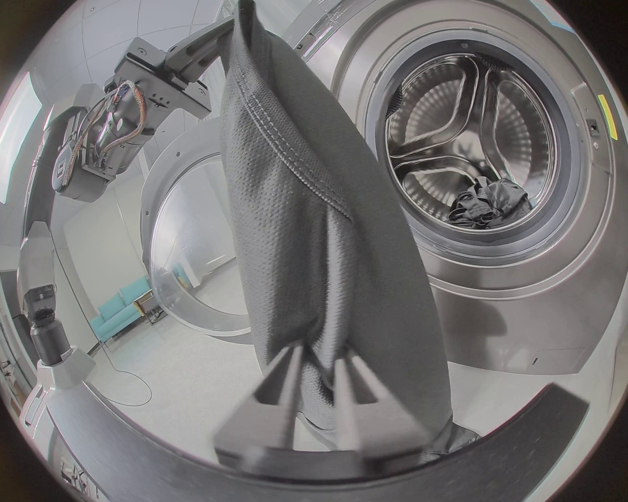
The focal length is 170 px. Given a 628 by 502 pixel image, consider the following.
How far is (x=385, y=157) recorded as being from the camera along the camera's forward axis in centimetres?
25.9

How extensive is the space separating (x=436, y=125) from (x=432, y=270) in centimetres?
40.1

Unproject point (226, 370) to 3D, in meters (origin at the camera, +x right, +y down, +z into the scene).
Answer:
(-0.396, 0.534, 0.605)

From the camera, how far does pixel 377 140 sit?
236mm

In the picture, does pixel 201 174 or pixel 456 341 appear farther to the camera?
pixel 456 341

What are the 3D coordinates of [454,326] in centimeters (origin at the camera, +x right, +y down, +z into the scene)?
(28.1, 15.4, 26.7)

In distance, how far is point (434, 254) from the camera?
0.253m

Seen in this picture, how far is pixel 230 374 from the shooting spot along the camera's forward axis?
57.8 cm

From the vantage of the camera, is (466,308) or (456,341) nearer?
(466,308)

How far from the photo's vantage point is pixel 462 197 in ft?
0.891

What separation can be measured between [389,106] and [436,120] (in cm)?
26.4

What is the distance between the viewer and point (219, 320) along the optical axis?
28.6cm

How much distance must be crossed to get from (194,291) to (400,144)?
2.195 feet

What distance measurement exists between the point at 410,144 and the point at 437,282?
0.413 metres

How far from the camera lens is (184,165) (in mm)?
235

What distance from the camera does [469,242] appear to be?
21.8 centimetres

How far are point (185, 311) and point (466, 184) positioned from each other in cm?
69.6

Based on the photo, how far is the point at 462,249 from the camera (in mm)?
214

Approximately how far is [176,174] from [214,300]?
252 millimetres

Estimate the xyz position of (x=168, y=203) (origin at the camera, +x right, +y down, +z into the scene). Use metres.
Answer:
(-0.247, -0.080, 0.226)
